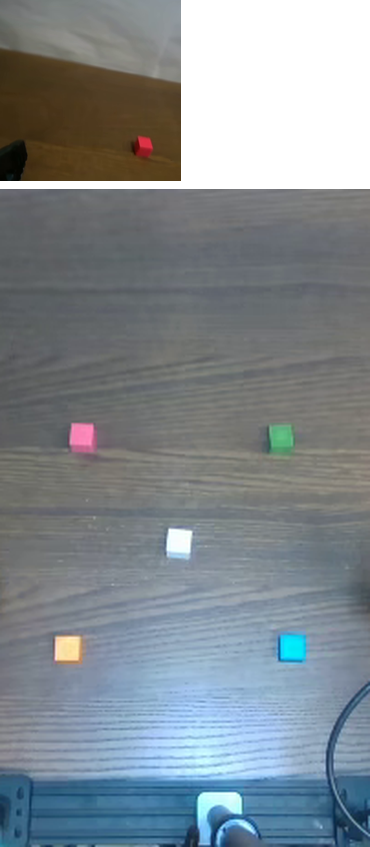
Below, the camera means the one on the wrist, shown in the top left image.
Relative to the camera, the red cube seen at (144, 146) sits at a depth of 305 mm.
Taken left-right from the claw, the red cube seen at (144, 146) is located 67 mm right.
